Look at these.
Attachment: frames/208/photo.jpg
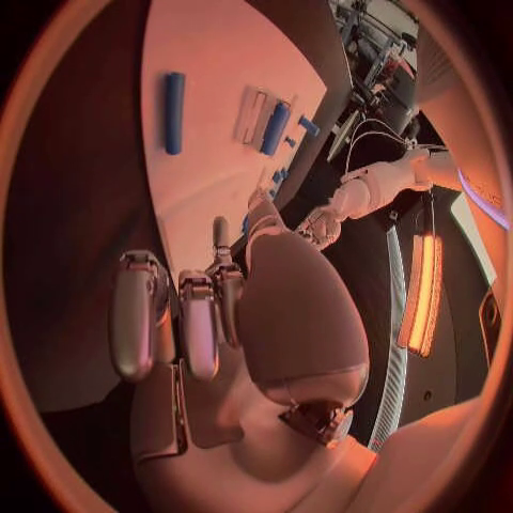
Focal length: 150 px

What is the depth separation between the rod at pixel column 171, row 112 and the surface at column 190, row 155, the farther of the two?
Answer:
5.6cm
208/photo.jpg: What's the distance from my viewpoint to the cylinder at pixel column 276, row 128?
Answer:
16.1cm
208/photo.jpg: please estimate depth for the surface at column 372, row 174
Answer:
31.0cm
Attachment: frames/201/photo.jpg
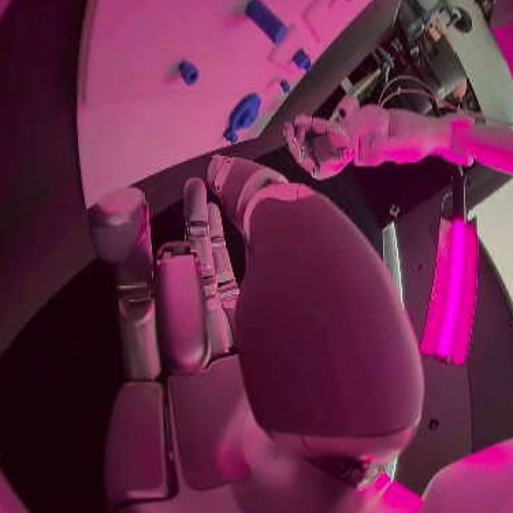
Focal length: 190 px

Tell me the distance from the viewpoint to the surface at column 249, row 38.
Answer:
14.1cm
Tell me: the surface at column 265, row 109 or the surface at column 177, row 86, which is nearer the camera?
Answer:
the surface at column 177, row 86
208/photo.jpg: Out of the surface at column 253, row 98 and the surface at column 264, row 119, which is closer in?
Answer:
the surface at column 253, row 98
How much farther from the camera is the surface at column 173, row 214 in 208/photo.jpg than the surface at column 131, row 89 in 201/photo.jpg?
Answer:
5.8cm
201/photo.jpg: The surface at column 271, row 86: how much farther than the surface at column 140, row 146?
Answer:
10.0cm
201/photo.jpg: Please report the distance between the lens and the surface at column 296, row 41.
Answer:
18.6cm
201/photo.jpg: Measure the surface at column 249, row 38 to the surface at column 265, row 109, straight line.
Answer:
20.7cm
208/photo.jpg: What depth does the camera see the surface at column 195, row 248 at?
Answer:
25.0cm
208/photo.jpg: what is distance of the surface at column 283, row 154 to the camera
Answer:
29.8cm
